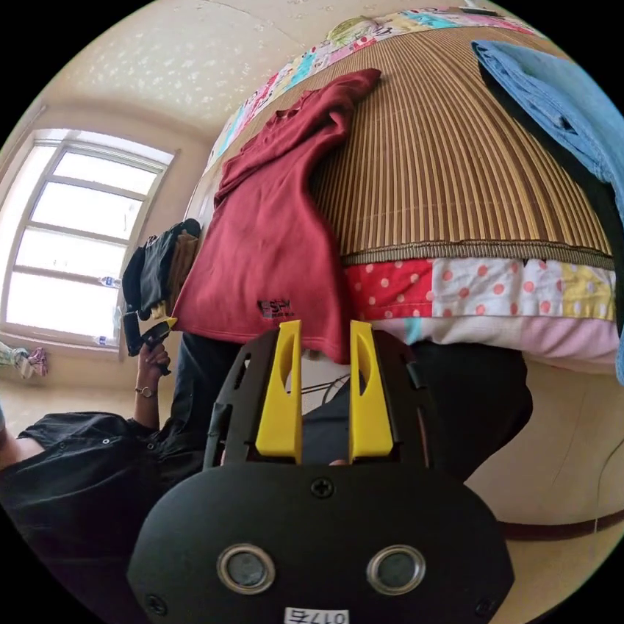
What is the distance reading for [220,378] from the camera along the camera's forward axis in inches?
21.04

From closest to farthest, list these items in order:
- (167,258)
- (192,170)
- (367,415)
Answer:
(367,415) → (167,258) → (192,170)

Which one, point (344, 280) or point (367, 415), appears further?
point (344, 280)

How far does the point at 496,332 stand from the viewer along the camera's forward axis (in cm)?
12.6

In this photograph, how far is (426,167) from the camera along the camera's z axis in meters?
0.165

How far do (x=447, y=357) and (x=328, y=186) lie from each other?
25.6 centimetres

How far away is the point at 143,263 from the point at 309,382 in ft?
3.352

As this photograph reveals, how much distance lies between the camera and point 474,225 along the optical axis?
13.1cm

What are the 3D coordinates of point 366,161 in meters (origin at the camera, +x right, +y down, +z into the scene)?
(0.066, -0.193, 0.217)

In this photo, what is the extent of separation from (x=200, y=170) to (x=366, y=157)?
2.146 metres

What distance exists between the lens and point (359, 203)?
0.702 ft

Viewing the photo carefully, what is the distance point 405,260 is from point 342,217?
3.89 inches

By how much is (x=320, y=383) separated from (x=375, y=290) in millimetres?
928

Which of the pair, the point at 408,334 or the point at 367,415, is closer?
the point at 367,415

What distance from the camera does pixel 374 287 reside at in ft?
0.648

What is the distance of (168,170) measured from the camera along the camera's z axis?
1.417 m

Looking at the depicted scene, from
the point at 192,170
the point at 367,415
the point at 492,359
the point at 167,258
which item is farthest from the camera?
the point at 192,170

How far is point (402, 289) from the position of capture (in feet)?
0.583

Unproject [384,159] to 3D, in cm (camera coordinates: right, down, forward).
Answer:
(8.4, -18.7, 20.2)

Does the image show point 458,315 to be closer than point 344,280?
Yes

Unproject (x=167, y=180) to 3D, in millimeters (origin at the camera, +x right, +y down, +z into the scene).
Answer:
(-1353, -1248, 1428)

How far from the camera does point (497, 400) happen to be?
0.397 ft

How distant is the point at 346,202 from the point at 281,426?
243 millimetres
